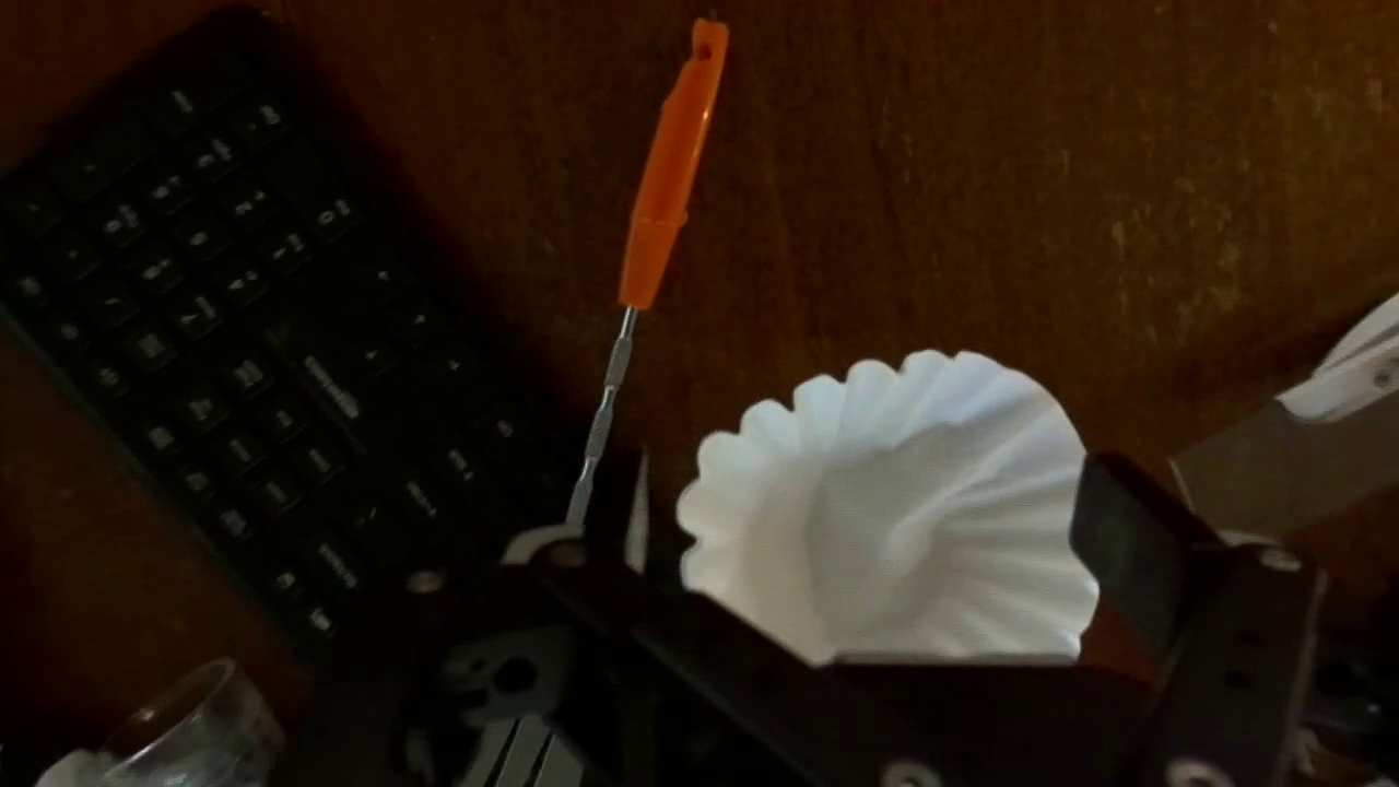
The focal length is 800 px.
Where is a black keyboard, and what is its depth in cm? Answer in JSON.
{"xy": [225, 298], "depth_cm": 27.7}
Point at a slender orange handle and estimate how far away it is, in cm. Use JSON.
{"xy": [658, 214], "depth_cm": 27.8}
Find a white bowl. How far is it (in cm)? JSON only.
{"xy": [877, 509], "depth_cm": 31.1}
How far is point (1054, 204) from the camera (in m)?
0.30
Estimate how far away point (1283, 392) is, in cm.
28.6
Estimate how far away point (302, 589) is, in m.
0.29
